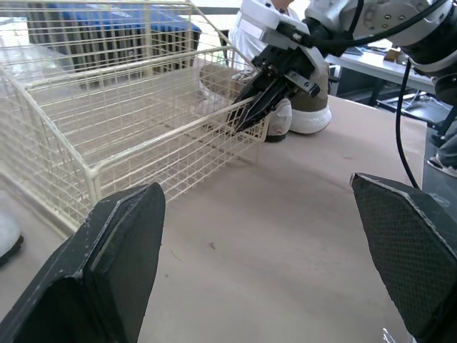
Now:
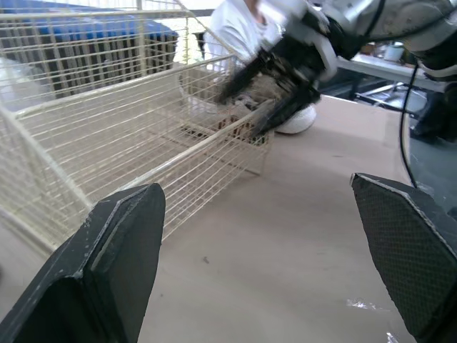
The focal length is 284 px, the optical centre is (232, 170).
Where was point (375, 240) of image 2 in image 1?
on the gripper
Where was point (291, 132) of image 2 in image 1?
[305, 132]
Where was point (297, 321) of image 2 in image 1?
[292, 310]
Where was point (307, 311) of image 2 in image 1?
[303, 302]
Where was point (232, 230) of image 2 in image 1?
[237, 220]
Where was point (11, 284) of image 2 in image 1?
[26, 251]
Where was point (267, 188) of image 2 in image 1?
[275, 183]
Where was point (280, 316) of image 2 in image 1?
[276, 304]
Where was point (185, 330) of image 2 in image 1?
[183, 308]
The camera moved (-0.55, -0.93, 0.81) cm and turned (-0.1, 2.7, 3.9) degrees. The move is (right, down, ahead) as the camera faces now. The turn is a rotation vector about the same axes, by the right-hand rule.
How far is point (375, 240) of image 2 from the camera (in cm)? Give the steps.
In image 1: it moves with the camera, so can't triangulate
Depth ≈ 8.6 cm
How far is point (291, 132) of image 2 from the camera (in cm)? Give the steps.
In image 1: (305, 132)
Lens distortion: small
Without the rotation = (305, 132) rotated by (0.1, -2.7, -3.9) degrees = (288, 128)
Disparity in y = 128 − 132 = -4 px, too small to triangulate
Depth ≈ 50.9 cm
